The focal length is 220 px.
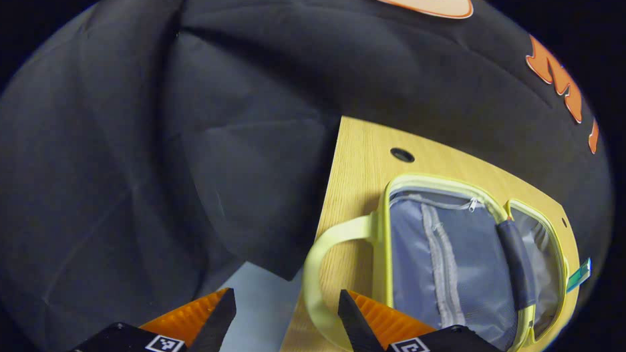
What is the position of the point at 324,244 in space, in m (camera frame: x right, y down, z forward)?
(0.012, 0.074, 0.196)

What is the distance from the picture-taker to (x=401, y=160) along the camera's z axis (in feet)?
1.237

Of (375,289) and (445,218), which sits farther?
(445,218)

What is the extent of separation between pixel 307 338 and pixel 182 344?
0.130 metres

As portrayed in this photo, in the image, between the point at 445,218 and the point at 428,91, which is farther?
the point at 428,91

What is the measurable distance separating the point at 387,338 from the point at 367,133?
431 millimetres

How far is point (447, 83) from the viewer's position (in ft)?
1.179

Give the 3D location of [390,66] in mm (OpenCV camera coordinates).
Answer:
(173, -274, 388)

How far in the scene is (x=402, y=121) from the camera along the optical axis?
18.67 inches

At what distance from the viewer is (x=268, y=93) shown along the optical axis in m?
0.477

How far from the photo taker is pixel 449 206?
275mm

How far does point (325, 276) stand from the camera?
18.3 cm

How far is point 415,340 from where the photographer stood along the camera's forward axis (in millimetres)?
57

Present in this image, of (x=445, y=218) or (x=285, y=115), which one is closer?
(x=445, y=218)

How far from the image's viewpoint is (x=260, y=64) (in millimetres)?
428

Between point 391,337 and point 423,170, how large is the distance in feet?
1.155

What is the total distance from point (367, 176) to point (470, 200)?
0.183 m

